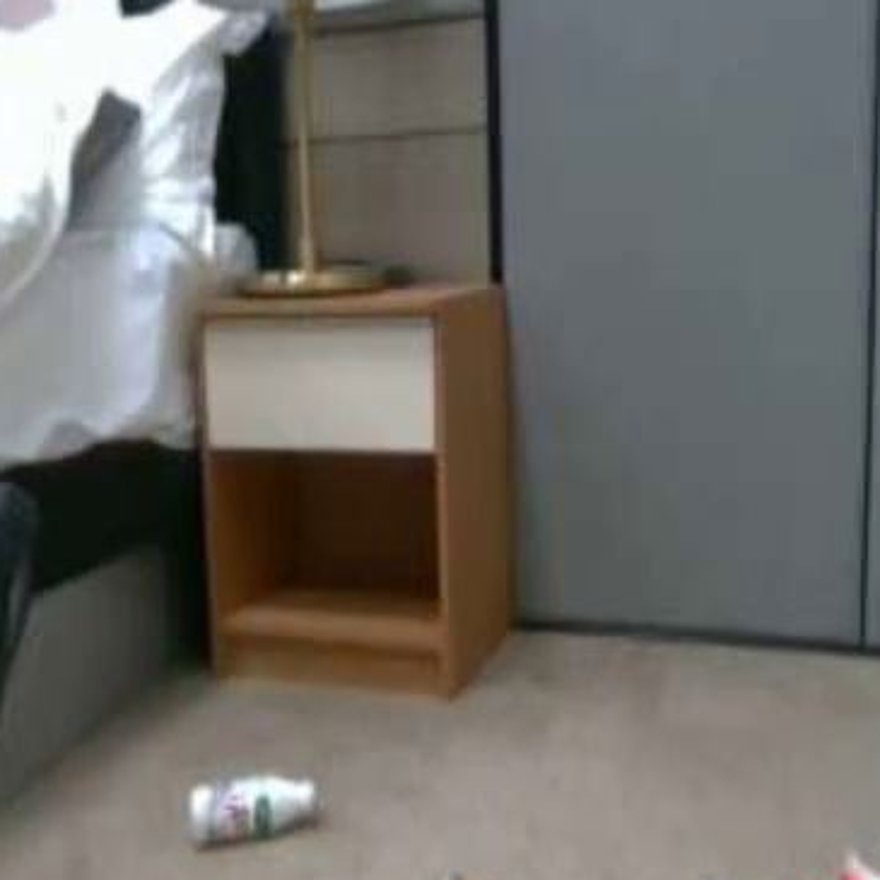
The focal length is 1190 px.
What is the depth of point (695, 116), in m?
1.683
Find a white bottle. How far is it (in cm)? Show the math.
Pixel: (235, 811)
Opposite edges: (188, 816), (318, 800)
Size in pixels = sqrt((318 - 188)**2 + (816 - 800)**2) = 131 px
True size ~ 13.9 cm
Depth = focal length * true size / size in pixels = 1190 * 13.9 / 131 = 126.3 cm
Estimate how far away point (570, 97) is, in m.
1.729
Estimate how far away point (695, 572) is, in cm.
180.8
